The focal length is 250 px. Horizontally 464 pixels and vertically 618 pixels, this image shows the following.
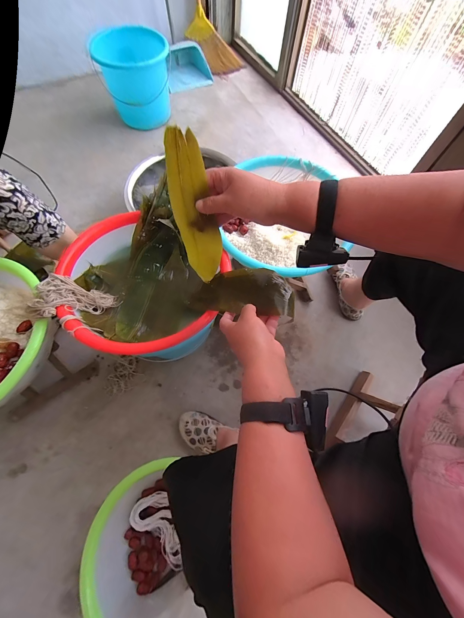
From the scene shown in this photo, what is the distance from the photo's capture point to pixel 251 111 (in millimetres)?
1242

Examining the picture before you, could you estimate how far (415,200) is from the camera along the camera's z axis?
0.915 feet

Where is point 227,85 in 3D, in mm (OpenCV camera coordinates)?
(-24, -1251, 1374)

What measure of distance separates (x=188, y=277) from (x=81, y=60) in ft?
6.269

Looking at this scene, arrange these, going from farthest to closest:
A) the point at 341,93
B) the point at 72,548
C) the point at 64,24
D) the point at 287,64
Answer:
1. the point at 64,24
2. the point at 287,64
3. the point at 341,93
4. the point at 72,548

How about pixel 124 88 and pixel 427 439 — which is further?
pixel 124 88

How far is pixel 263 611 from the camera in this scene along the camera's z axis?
0.591 ft

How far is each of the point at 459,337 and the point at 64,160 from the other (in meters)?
1.593

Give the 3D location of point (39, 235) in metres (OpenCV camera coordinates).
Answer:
(-0.471, -0.179, 0.603)

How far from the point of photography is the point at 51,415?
0.766 metres

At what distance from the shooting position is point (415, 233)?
0.958 ft

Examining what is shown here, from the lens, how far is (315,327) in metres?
0.871

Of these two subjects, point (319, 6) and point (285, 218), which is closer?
point (285, 218)

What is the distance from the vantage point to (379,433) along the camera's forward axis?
1.412 feet

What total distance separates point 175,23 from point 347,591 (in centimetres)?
235.5

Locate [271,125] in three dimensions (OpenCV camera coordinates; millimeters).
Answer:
(198, -920, 1230)

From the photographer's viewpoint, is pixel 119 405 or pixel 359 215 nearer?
pixel 359 215

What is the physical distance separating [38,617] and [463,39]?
83.64 inches

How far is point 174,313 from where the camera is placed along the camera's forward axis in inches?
22.78

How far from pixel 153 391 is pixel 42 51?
2.134m

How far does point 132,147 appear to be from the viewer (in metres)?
1.239

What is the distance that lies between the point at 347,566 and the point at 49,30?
2.496m

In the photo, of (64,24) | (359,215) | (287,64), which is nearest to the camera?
(359,215)
